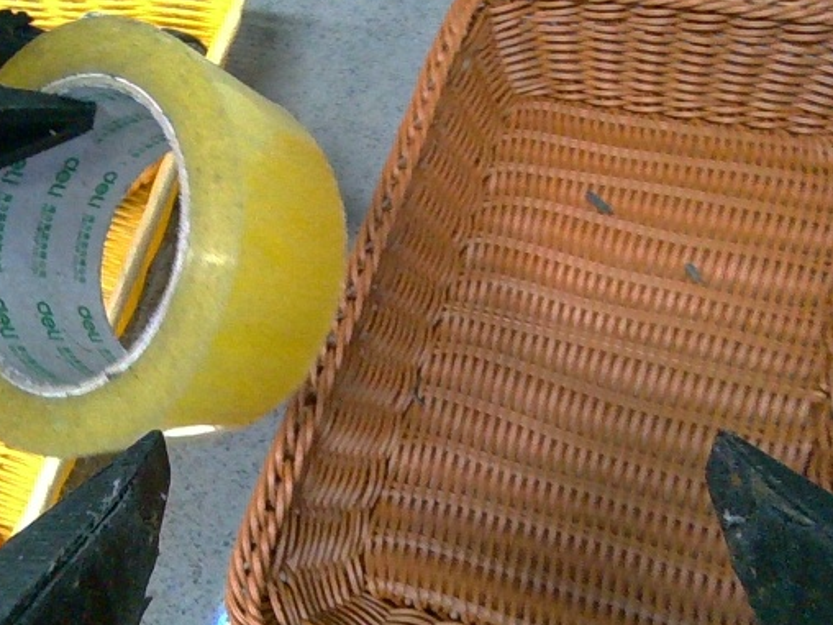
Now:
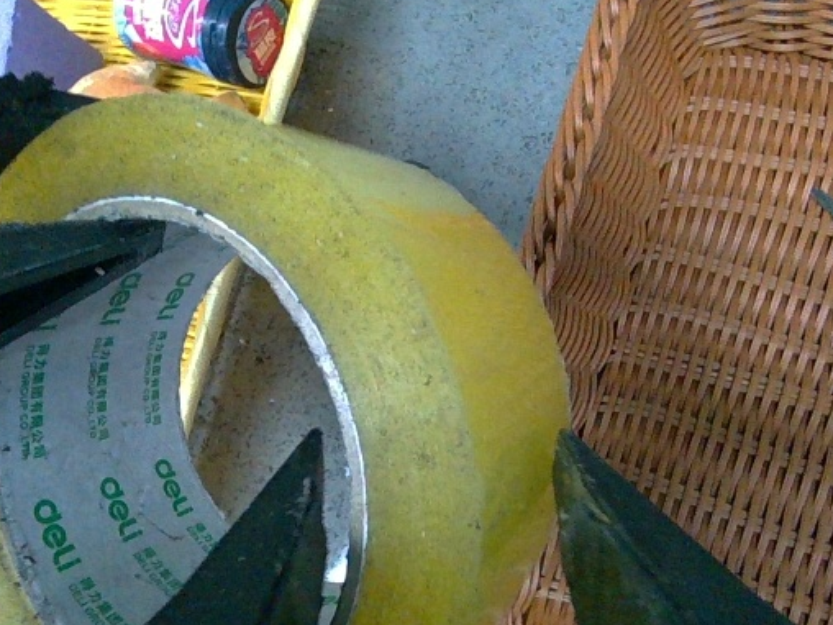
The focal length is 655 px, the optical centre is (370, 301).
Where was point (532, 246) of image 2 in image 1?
[373, 216]
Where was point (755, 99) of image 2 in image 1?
[549, 131]
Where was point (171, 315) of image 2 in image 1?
[98, 205]
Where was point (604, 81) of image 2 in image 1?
[430, 104]
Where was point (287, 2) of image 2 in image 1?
[206, 47]
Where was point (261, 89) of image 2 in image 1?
hidden
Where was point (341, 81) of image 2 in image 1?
hidden
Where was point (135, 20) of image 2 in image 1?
hidden
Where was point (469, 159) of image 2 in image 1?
[346, 174]
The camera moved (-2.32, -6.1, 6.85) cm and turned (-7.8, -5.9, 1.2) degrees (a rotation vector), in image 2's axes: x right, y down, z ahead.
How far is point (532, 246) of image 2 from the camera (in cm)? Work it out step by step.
Match in image 1: (373, 216)
Lens distortion: small
With the camera's turn undone = (373, 216) rotated by (7.8, 5.9, -1.2) degrees = (439, 122)
Shift in y = 122 − 246 = -124 px
Pixels from centre = 122 − 301 = -179 px
Depth = (focal length × move down − pixels from centre × move ahead) ÷ shift = (655 × (-6.1) − (-179) × 6.85) ÷ (-124) = (-3995.5 − (-1226.15)) ÷ (-124) = -2769.35 ÷ (-124) = 22.3 cm
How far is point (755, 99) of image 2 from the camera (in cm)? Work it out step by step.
Match in image 1: (549, 131)
Lens distortion: small
With the camera's turn undone = (549, 131) rotated by (7.8, 5.9, -1.2) degrees = (630, 19)
Shift in x = 630 − 755 = -125 px
Pixels from centre = 630 − 370 = 260 px
Depth = (focal length × move right − pixels from centre × move ahead) ÷ shift = (655 × (-2.32) − 260 × 6.85) ÷ (-125) = (-1519.6 − 1781) ÷ (-125) = -3300.6 ÷ (-125) = 26.4 cm
